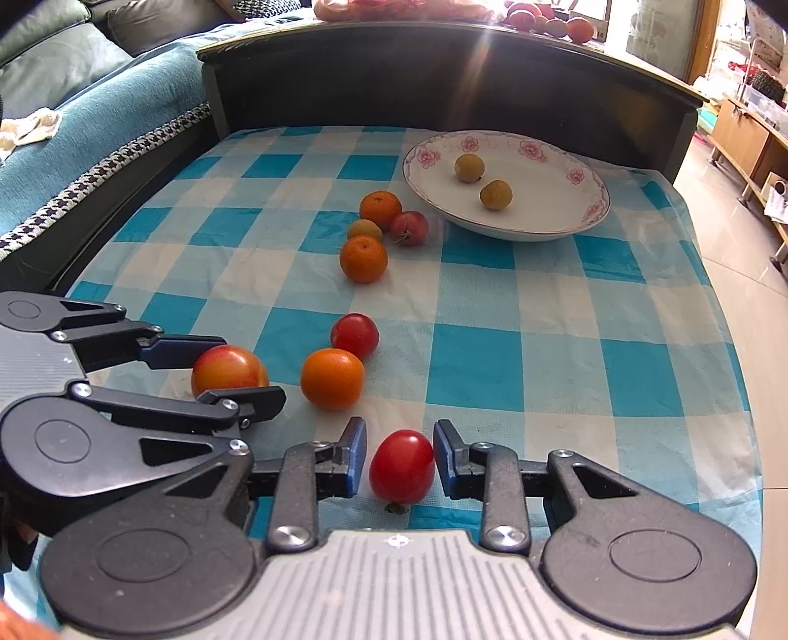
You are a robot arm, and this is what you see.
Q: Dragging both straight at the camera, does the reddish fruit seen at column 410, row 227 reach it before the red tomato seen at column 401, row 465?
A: no
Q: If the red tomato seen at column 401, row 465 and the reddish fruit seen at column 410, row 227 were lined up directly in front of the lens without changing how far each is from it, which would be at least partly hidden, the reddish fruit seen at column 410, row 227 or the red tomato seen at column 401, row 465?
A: the reddish fruit
